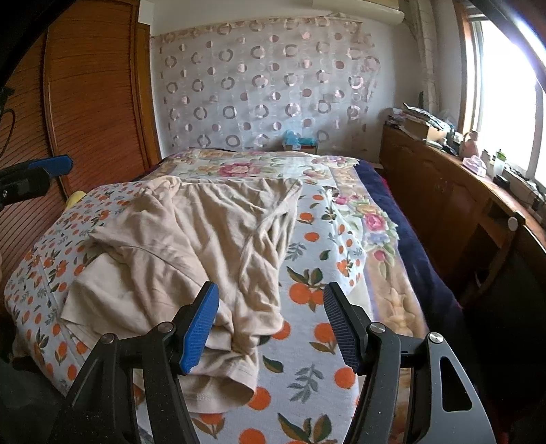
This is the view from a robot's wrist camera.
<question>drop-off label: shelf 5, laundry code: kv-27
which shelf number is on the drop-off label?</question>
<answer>the label says shelf 5.</answer>
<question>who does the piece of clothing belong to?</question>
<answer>the photo can't tell me who owns it.</answer>
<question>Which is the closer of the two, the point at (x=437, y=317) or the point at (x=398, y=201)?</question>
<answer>the point at (x=437, y=317)</answer>
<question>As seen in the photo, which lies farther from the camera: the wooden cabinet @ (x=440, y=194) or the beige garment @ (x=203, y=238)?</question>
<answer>the wooden cabinet</answer>
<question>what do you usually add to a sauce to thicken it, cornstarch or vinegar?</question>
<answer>cornstarch</answer>
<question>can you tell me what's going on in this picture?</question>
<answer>it's a bedroom seen past black gripper fingers, with a beige piece of clothing spread out on a bed with a floral cover, and dark wooden furniture to the right.</answer>
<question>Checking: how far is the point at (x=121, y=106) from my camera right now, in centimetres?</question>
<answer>about 89.9 cm</answer>
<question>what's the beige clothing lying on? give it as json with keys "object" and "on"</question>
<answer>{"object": "beige clothing", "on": "floral bedspread"}</answer>
